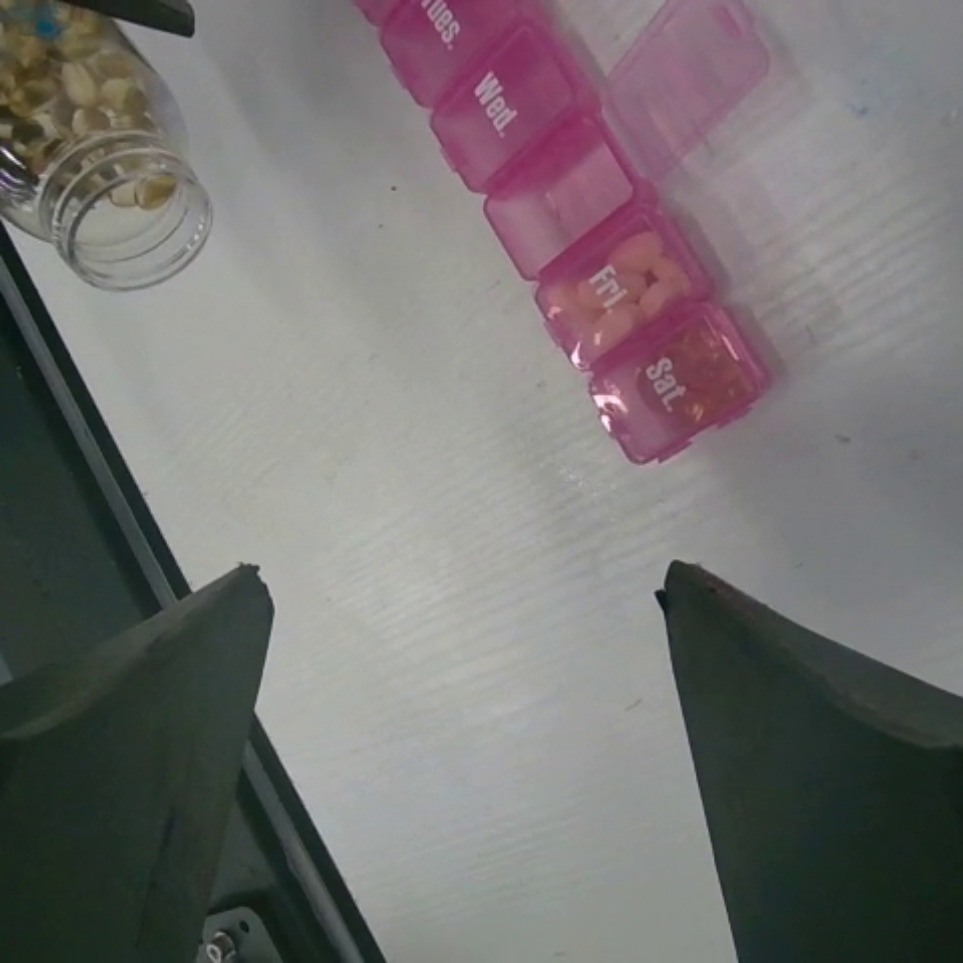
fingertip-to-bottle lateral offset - left 0.090 m
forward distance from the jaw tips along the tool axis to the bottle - 0.091 m
